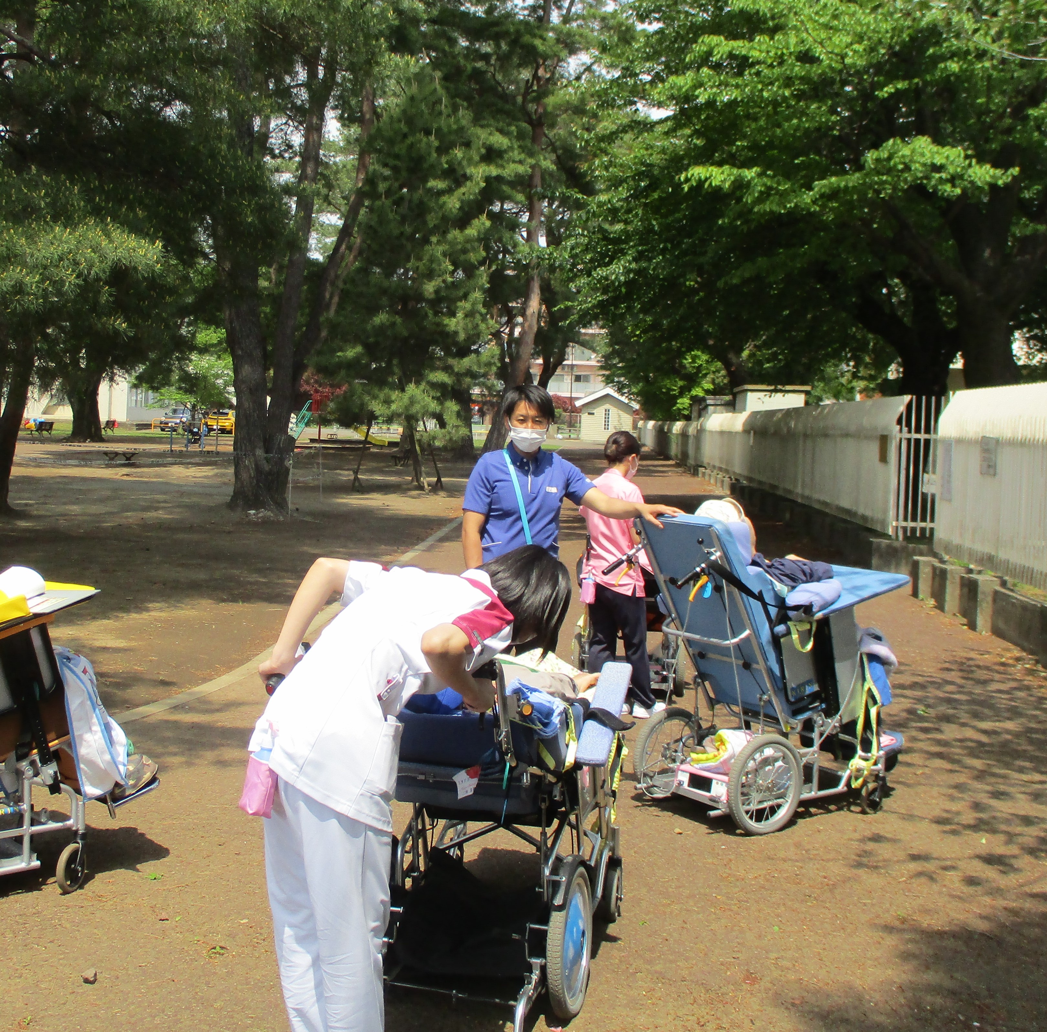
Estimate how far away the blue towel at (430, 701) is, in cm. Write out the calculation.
Endpoints: (406, 702), (462, 704)
Actual size ~ 17.0 cm
Apparent size = sqrt((462 - 406)**2 + (704 - 702)**2) = 56 px
Focal length ~ 1120 px
Depth = focal length * actual size / apparent size = 1120 * 17.0 / 56 = 340.0 cm
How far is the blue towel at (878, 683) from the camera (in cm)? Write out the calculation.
Endpoints: (871, 654), (888, 704)
Actual size ~ 26.3 cm
Apparent size = sqrt((888 - 871)**2 + (704 - 654)**2) = 53 px
Depth = focal length * actual size / apparent size = 1120 * 26.3 / 53 = 555.8 cm
